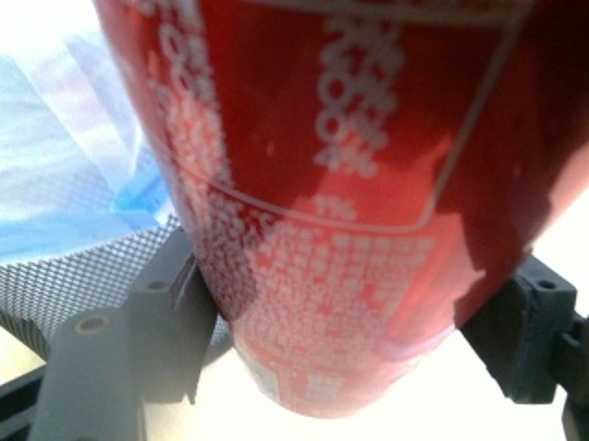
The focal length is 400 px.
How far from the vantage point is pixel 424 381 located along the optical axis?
0.242 metres

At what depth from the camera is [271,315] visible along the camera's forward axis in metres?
0.062

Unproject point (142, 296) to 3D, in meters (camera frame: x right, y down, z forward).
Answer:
(-0.027, 0.013, 0.070)

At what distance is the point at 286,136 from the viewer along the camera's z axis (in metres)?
0.036

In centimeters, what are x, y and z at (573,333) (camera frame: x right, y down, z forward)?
(5.0, 2.0, 7.0)

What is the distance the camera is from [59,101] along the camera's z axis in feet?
0.341

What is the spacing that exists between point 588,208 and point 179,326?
1.252 ft

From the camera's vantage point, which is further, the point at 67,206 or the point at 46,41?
the point at 67,206

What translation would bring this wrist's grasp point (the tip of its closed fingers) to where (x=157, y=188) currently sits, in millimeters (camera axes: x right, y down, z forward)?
(-61, -21, 38)

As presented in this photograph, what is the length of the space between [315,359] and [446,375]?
0.208 m

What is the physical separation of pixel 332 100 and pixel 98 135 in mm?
106

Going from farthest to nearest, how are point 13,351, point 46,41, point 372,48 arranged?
point 13,351
point 46,41
point 372,48

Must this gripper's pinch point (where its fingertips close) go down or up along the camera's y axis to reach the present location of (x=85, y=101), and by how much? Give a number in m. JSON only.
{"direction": "up", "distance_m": 0.041}

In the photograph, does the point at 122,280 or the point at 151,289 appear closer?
the point at 151,289

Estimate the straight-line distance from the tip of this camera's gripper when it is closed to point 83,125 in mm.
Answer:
77

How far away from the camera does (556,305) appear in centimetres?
6.8

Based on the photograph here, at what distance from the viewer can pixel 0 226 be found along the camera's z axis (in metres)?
0.128

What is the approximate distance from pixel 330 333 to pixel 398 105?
0.039 meters

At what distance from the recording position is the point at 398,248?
4.5 centimetres

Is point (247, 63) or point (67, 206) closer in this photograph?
point (247, 63)

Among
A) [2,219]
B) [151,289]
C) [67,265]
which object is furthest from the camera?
[67,265]

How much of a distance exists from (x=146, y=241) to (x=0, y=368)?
18.5 cm

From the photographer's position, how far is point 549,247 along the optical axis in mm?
310

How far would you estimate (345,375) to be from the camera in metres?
0.074

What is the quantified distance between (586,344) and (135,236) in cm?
17.0

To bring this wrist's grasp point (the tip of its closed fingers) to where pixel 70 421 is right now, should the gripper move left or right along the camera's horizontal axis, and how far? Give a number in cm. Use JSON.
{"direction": "left", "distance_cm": 3.5}

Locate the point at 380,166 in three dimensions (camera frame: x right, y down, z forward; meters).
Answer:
(0.008, -0.005, 0.036)
